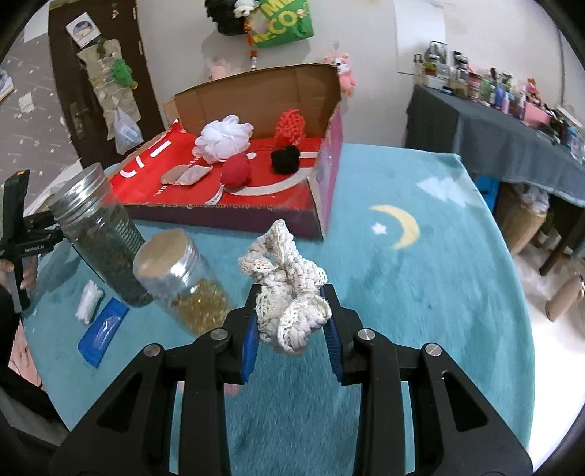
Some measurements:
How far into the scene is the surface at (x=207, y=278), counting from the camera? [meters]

Around 0.128 m.

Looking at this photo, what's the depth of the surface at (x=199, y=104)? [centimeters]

Somewhere near 38.7 cm.

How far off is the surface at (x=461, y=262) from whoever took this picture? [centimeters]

16.2 cm.

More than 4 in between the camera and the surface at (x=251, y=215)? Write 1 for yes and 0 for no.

1

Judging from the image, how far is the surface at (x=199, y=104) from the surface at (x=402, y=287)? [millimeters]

I'd say 475 mm.

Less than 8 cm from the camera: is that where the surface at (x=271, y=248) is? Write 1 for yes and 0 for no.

0

